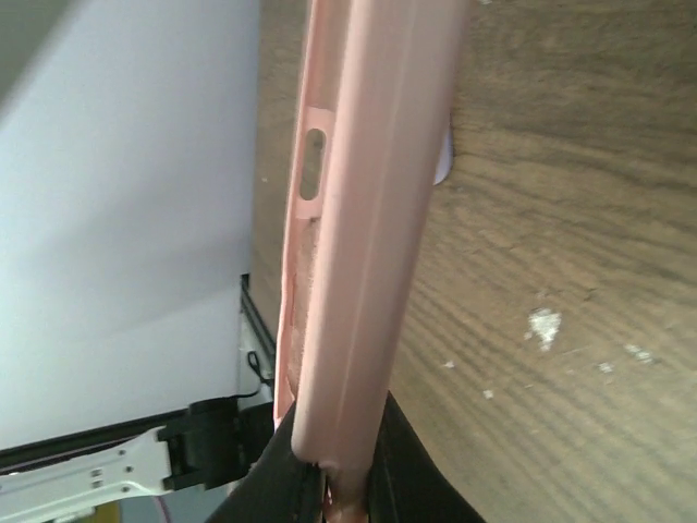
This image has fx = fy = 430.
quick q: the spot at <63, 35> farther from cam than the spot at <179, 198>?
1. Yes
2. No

2

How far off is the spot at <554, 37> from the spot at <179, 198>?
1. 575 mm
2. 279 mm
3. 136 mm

1

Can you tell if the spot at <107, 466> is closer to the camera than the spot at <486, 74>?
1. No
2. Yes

1

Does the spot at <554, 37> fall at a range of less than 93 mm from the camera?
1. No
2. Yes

1

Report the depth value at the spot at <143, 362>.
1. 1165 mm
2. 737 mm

2

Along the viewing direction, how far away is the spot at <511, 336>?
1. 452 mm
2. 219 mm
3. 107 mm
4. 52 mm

2

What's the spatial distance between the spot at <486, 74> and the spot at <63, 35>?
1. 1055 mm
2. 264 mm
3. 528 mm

3

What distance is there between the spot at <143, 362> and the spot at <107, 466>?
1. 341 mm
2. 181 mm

1

